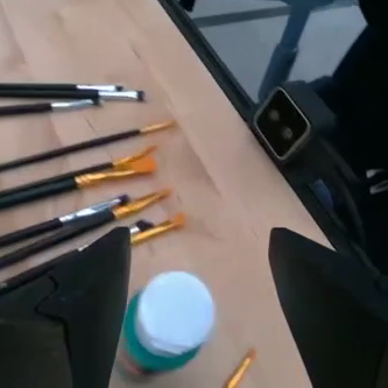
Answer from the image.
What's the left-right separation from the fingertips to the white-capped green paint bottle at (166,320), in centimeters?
left: 1.1
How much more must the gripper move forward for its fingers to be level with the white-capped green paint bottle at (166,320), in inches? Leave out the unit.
0.3
